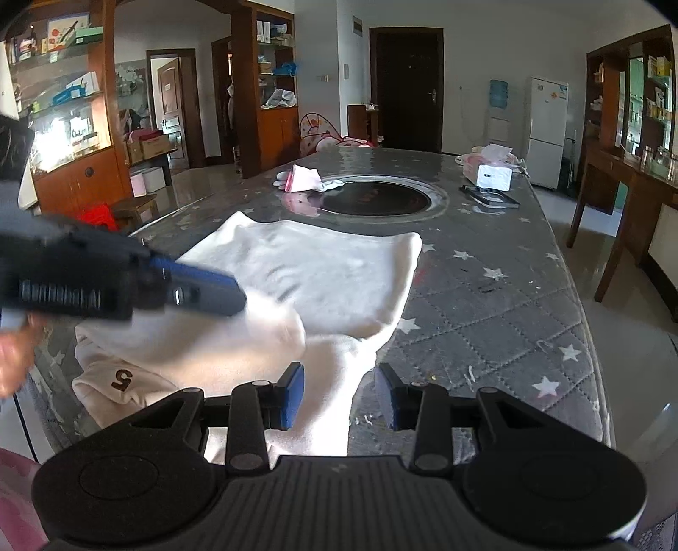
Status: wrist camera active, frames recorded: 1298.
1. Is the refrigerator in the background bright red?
No, it is white.
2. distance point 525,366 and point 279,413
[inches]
8.3 inches
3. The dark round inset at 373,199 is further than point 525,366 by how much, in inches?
13.6 inches
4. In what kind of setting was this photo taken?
An indoor room in a home.
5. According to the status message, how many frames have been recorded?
The status message reports that 1298 frames have been recorded.
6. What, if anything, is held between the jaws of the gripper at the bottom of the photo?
Nothing is held between them.
